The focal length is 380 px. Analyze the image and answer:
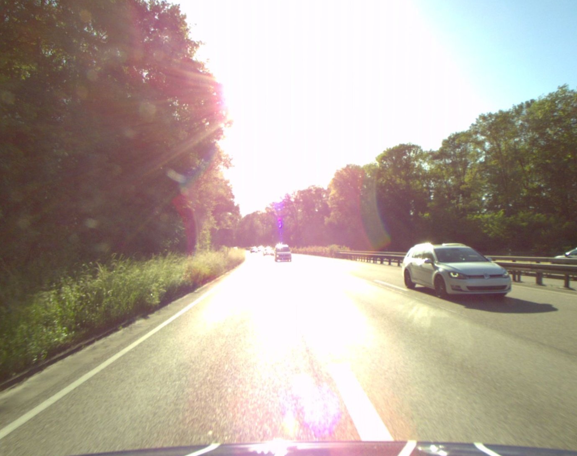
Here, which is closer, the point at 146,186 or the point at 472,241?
the point at 146,186

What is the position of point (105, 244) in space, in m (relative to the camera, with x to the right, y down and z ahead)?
(-7.13, 0.66, 14.74)

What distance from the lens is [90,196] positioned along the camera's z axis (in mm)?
13471

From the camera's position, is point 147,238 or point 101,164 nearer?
point 101,164

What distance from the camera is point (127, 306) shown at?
334 inches

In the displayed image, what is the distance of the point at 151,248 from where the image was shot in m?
19.7

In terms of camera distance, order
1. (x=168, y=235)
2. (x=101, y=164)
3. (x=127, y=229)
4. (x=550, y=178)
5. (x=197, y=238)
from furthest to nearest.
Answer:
(x=550, y=178), (x=197, y=238), (x=168, y=235), (x=127, y=229), (x=101, y=164)

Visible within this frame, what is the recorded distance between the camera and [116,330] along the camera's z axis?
301 inches

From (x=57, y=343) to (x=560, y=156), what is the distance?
247ft

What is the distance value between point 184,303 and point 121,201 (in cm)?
676

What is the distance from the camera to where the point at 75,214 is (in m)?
13.0

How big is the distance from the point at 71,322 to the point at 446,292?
10.8 metres

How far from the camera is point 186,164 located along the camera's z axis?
77.5 ft

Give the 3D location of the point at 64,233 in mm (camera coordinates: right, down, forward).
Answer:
(-6723, 207, 11345)

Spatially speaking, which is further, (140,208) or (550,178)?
(550,178)

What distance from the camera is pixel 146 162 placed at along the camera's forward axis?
18174 millimetres

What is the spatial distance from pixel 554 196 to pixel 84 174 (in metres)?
71.5

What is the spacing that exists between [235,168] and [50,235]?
3377cm

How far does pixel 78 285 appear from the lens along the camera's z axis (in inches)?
338

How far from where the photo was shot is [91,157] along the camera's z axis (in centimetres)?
1312

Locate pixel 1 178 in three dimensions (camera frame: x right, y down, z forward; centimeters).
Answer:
(-745, -127, 989)

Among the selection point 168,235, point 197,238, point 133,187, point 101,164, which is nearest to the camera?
point 101,164

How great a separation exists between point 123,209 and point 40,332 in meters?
12.4
